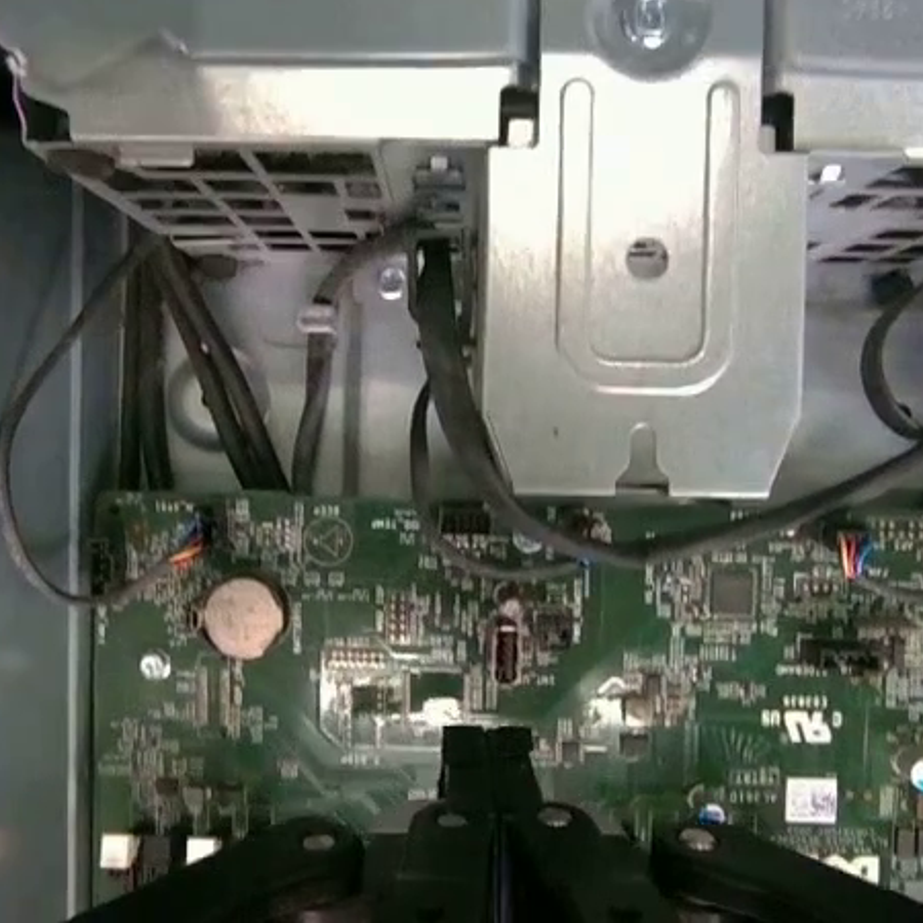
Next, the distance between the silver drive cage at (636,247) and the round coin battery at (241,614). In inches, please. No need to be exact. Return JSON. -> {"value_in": 5}
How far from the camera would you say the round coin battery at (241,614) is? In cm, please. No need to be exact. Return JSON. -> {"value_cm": 20}
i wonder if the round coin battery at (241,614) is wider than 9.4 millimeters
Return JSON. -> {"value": true}
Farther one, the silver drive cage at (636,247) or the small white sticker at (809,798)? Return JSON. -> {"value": "small white sticker"}
